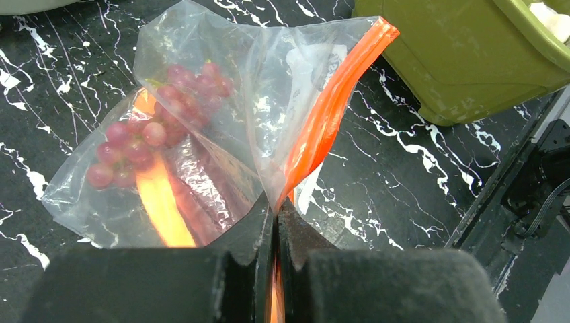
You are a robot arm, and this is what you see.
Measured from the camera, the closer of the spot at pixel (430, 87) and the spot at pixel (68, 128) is the spot at pixel (68, 128).
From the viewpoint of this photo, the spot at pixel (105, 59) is 310mm away.
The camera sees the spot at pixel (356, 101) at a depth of 373mm.
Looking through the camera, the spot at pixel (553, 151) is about 394mm away.
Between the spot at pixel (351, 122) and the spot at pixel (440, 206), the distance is 153mm.
